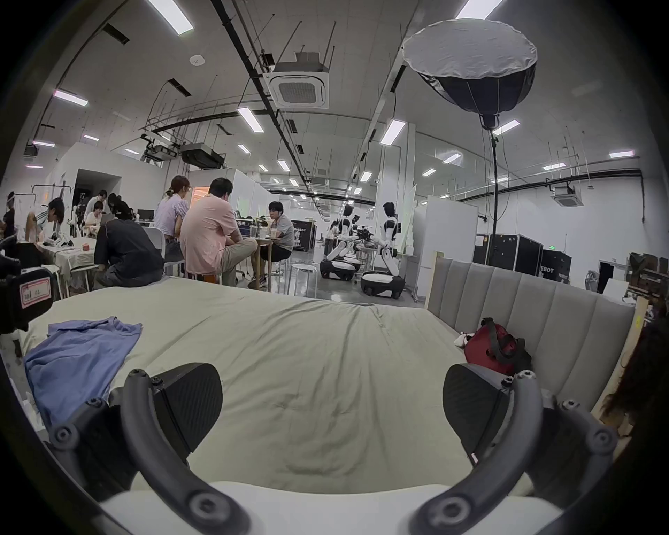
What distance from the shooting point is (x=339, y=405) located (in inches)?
15.04

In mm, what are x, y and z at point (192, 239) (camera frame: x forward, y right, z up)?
(1287, -1114, 223)

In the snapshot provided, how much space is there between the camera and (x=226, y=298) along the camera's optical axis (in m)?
0.898

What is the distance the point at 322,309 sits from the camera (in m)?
0.972

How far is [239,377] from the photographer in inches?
16.08

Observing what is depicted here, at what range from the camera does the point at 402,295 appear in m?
3.238

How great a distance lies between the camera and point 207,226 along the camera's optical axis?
1.368 metres

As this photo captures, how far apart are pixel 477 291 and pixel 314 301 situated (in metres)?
0.806

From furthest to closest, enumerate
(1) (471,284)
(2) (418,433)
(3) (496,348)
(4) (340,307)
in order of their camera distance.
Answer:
(4) (340,307)
(1) (471,284)
(3) (496,348)
(2) (418,433)

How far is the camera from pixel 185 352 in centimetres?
42.8

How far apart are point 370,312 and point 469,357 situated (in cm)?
55.5

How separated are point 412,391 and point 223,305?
812 millimetres

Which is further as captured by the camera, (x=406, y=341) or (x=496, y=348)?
(x=406, y=341)

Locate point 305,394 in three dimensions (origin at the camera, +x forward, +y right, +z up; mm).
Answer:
(403, -69, -298)

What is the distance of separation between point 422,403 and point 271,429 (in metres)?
0.361

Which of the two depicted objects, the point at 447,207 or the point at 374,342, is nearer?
the point at 374,342

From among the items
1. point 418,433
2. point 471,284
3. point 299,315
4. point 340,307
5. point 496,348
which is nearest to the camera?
point 418,433

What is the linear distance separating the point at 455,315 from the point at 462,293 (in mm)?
102

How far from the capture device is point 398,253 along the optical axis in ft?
10.433

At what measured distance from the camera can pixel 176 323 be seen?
0.549m

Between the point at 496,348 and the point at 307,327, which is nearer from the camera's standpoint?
the point at 496,348

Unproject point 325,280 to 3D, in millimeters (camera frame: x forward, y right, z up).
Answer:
(3711, -161, -229)

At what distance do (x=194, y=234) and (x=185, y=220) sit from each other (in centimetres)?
14.6
